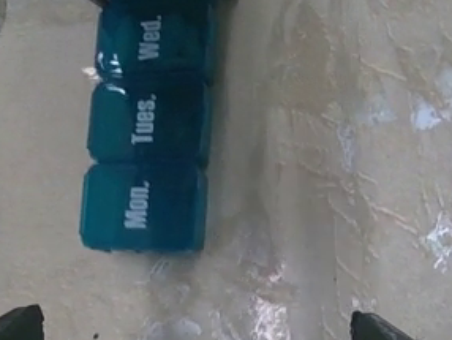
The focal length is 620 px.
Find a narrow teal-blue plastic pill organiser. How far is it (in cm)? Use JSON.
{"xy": [150, 106], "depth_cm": 20.0}
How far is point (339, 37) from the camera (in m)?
0.215
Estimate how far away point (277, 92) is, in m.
0.216
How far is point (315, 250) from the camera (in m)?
0.204
